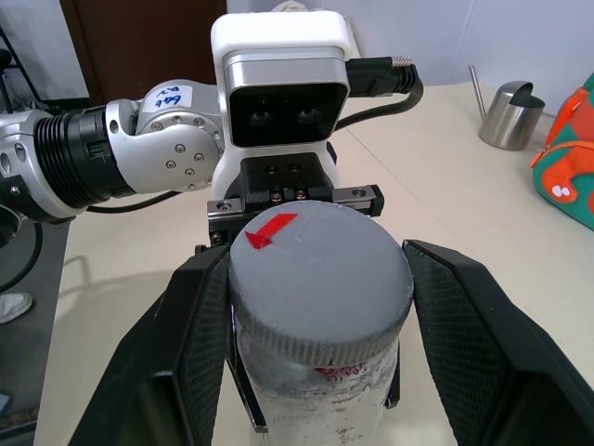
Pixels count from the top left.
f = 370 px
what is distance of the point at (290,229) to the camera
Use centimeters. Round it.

approx. 10 cm

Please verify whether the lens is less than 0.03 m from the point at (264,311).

no

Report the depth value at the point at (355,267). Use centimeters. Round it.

approx. 9 cm

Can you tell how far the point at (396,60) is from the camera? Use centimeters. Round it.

approx. 14 cm

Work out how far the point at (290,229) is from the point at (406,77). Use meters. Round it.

approx. 0.08 m

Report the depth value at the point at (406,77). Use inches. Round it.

approx. 5 in

